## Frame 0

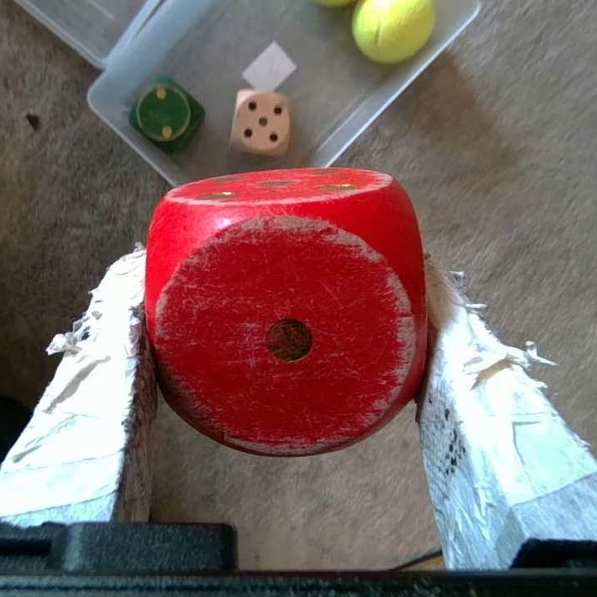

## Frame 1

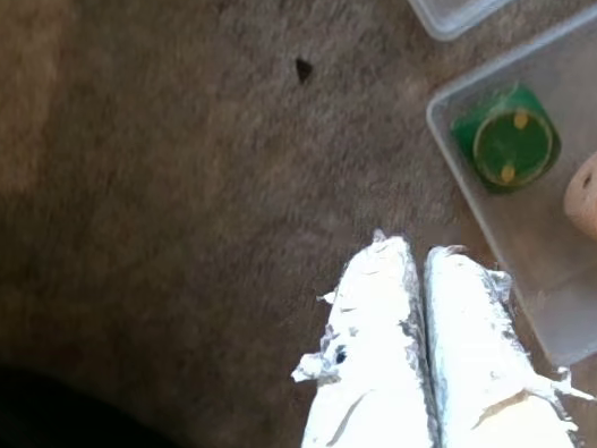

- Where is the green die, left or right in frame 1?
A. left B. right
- B
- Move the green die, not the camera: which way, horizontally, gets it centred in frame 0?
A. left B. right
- B
